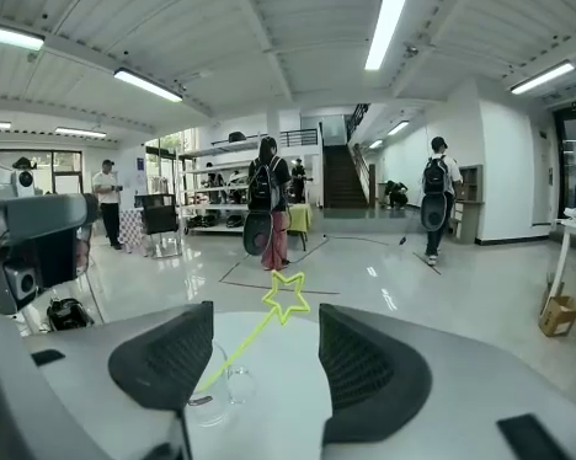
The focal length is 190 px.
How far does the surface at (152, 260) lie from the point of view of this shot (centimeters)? 252.1
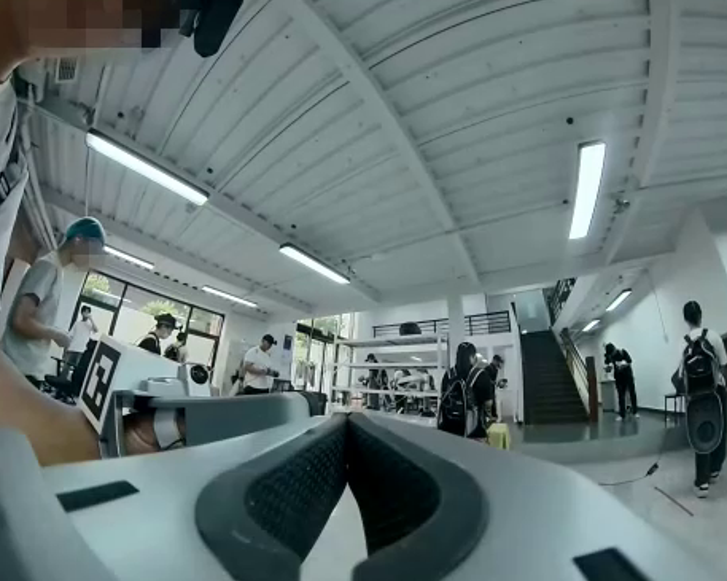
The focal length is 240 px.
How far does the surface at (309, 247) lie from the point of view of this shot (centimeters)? 347.8
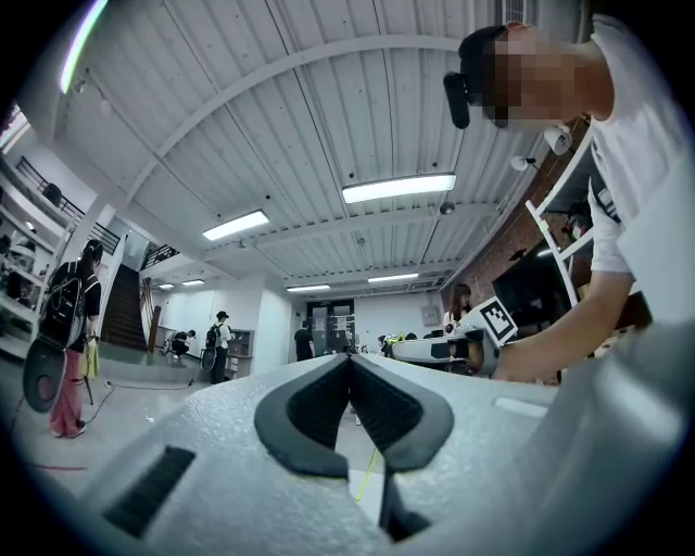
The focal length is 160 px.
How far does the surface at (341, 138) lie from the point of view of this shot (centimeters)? 144.3
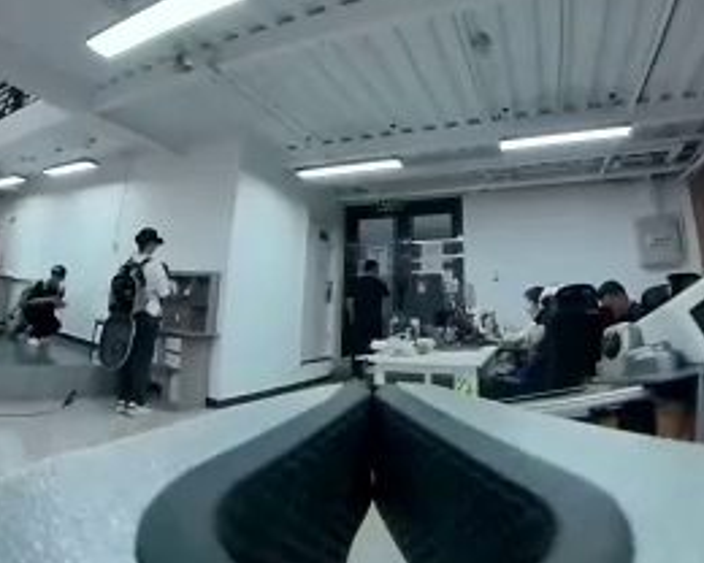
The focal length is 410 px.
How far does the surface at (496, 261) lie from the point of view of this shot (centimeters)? 468.9
